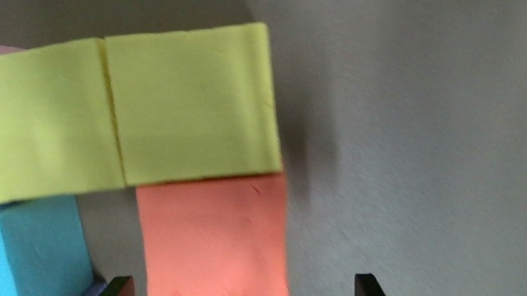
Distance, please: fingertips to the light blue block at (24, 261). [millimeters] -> 100 mm
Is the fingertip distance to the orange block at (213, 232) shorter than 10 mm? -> No
